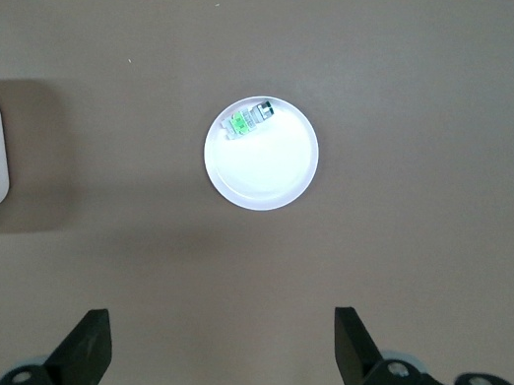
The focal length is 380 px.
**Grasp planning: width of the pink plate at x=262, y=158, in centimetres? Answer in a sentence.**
The width across the pink plate at x=262, y=158 works out to 18.6 centimetres.

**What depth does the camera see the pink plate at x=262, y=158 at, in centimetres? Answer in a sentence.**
The distance between the lens and the pink plate at x=262, y=158 is 63.3 centimetres.

